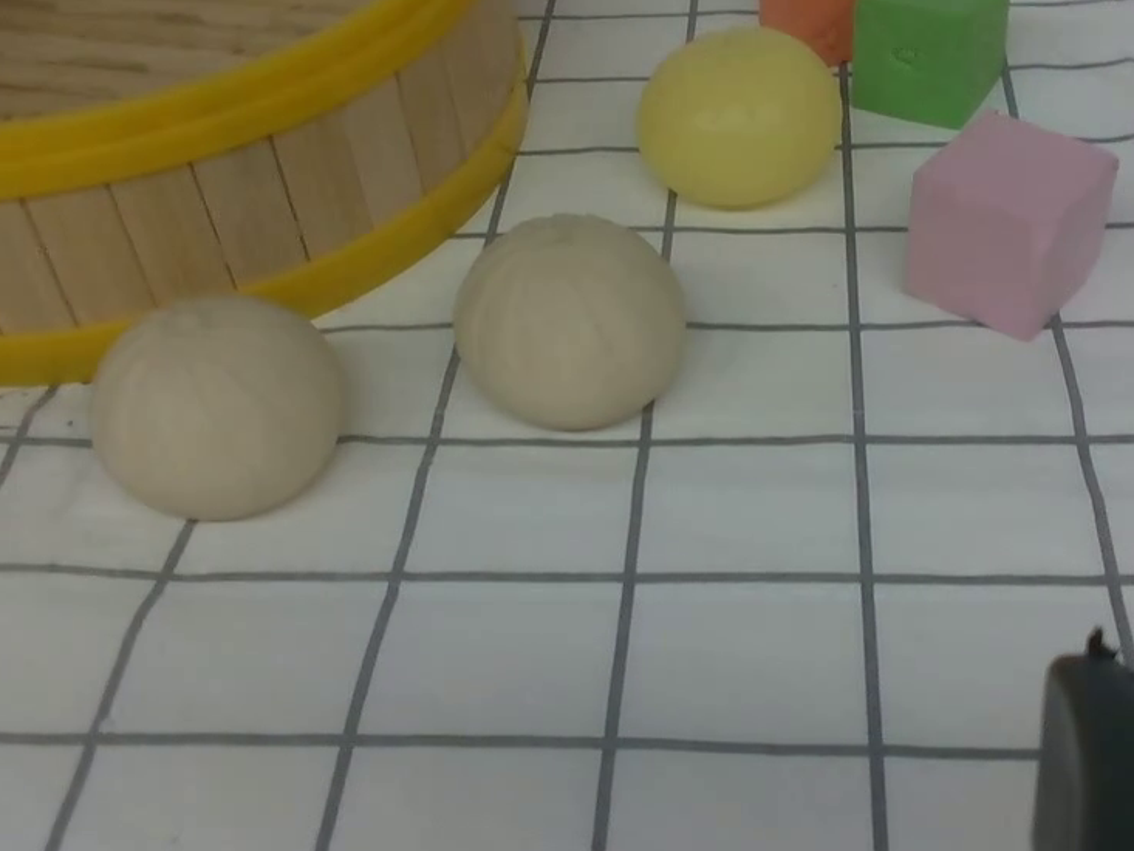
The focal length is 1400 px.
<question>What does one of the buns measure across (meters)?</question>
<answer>0.051 m.</answer>
